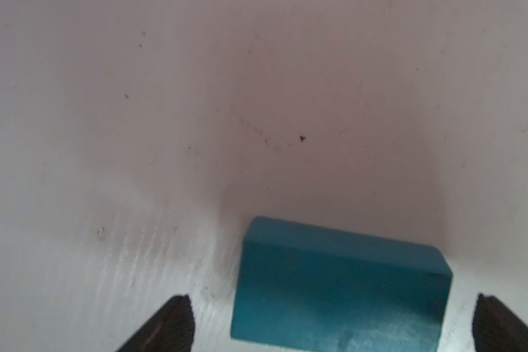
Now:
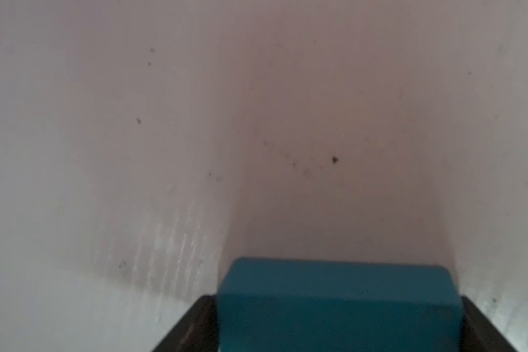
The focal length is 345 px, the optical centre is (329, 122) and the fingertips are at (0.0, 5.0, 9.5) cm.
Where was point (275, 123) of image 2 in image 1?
[252, 105]
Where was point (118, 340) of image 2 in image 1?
[90, 306]
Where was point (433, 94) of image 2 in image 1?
[387, 86]
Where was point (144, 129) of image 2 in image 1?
[131, 105]
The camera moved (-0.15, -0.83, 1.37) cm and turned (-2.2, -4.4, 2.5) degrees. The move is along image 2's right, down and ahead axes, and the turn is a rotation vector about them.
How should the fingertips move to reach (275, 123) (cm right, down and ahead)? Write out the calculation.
Same point in image 1: (252, 105)
Lens distortion: small
Without the rotation = (252, 105) rotated by (2.2, 4.4, -2.5) degrees = (278, 95)
Parallax in y = 95 - 123 = -28 px
Pixels from centre = 95 - 122 = -27 px
Depth = (focal length · move down - pixels from centre · move ahead) / parallax = (345 · (-0.83) - (-27) · 1.37) / (-28) = (-286.35 - (-36.99)) / (-28) = -249.36 / (-28) = 8.9 cm
Right of the camera = (x - centre x) · depth / focal length = (275 - 329) · 8.9 / 345 = -1.4 cm
Down from the camera = (y - centre y) · depth / focal length = (123 - 122) · 8.9 / 345 = 0.0 cm
Offset = (right, down, depth) - fingertips = (-1.4, 0.0, 8.9) - (0.0, 5.0, 9.5) = (-1.4, -5.0, -0.6) cm
Between the fingers? no
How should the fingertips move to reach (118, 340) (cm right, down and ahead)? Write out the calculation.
Same point in image 1: (90, 306)
Lens distortion: small
Without the rotation = (90, 306) rotated by (2.2, 4.4, -2.5) degrees = (139, 290)
Parallax in y = 290 - 340 = -50 px
Pixels from centre = 290 - 122 = 168 px
Depth = (focal length · move down - pixels from centre · move ahead) / parallax = (345 · (-0.83) - 168 · 1.37) / (-50) = (-286.35 - 230.16) / (-50) = -516.51 / (-50) = 10.3 cm
Right of the camera ≈ -6.3 cm
Down from the camera ≈ 6.1 cm
Offset = (right, down, depth) - fingertips = (-6.3, 6.1, 10.3) - (0.0, 5.0, 9.5) = (-6.3, 1.1, 0.8) cm
Between the fingers? no
